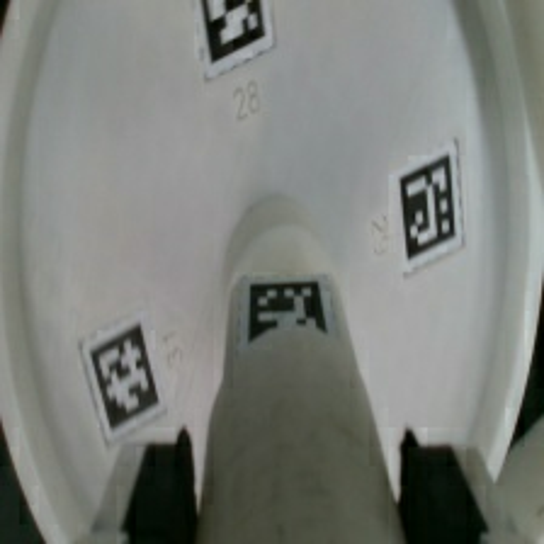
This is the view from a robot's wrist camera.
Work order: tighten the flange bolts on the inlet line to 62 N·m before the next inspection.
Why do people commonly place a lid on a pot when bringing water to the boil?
A lid retains heat and steam, so the water boils sooner and less energy is used.
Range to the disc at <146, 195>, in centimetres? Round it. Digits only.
14
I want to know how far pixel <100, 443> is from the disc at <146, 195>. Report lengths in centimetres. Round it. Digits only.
6
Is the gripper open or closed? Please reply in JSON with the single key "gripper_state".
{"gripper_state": "open"}
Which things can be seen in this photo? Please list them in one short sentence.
The photo shows a large round whitish disc with a raised rim, several square black-and-white tags, a pale rounded protruding part, and two dark gripper fingertips.
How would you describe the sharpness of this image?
The image is rather soft and slightly blurred, with limited fine detail.
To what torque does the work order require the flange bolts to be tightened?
The work order requires the flange bolts to be tightened to 62 N·m.
